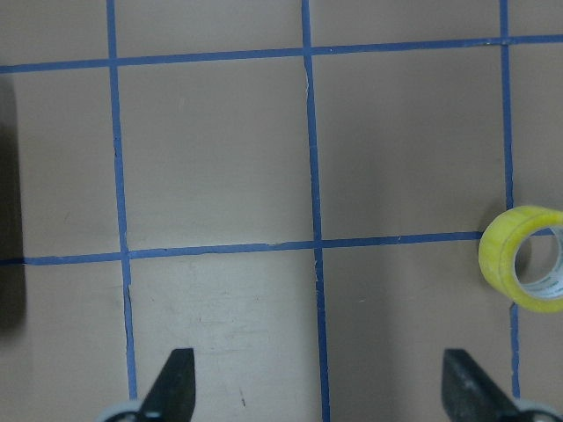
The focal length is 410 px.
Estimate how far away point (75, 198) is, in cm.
51.1
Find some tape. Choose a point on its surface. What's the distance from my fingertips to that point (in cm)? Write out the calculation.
Where the fingertips would meet: at (315, 358), depth: about 16.0 cm
Tape: at (505, 235), depth: about 46.1 cm
Ahead = object depth - fingertip depth = 46.1 - 16.0 = 30.1 cm
Right of the fingertips: about 23.8 cm
Down from the fingertips: about -3.0 cm
Total distance = sqrt(ahead^2 + right^2 + down^2) = sqrt(30.1^2 + 23.8^2 + (-3.0)^2) = 38.5 cm
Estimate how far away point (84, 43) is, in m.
0.505
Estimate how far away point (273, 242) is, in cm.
51.2
